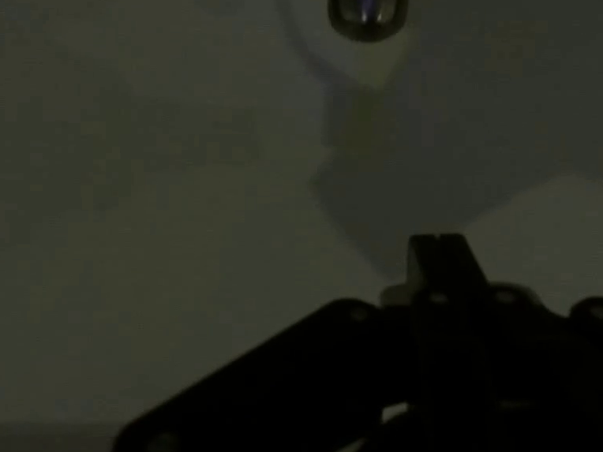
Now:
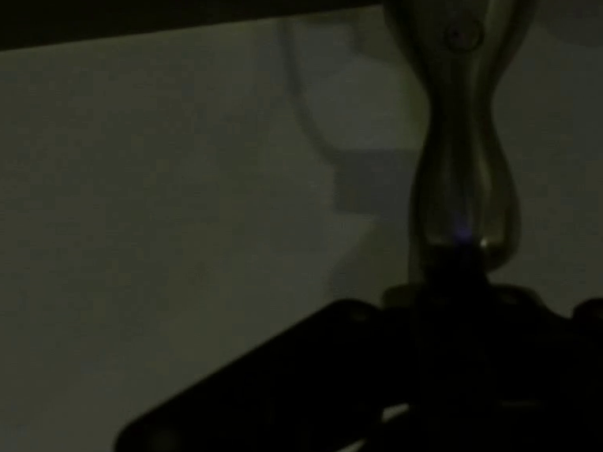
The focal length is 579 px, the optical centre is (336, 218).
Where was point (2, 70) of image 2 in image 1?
out of view
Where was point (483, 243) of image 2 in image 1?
moved
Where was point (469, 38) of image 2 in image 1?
out of view
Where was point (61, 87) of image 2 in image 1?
out of view
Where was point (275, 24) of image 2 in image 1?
out of view
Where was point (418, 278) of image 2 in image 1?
on the gripper
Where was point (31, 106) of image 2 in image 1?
out of view
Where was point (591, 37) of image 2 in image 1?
out of view
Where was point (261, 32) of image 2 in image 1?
out of view
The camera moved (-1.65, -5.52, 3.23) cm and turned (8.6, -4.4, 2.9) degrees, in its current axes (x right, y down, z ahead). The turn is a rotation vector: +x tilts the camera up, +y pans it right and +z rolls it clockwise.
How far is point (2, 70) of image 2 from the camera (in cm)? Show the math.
Match in image 1: out of view, so can't triangulate
Depth ~ 32.7 cm
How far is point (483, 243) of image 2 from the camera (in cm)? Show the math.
Match in image 1: it moved, so can't triangulate
Depth ~ 15.2 cm
